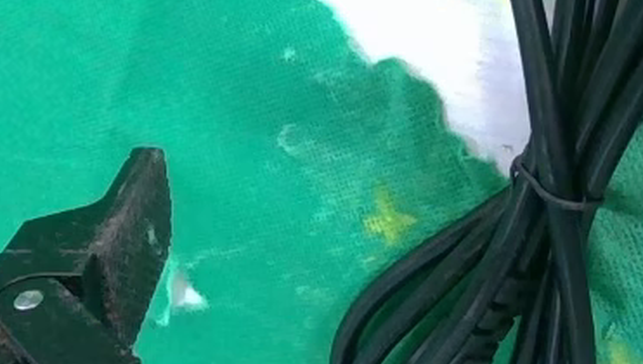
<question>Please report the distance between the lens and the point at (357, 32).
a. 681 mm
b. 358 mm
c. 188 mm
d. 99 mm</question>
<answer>c</answer>
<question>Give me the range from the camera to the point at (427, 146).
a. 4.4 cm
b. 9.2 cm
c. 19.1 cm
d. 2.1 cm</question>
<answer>c</answer>
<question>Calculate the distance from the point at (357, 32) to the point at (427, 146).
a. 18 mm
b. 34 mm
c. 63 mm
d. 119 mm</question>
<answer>b</answer>
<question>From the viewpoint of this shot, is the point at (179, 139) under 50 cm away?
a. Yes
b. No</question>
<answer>a</answer>
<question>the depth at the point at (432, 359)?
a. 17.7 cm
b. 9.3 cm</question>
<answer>a</answer>
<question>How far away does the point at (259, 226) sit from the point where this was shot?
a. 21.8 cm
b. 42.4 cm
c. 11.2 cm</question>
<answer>a</answer>
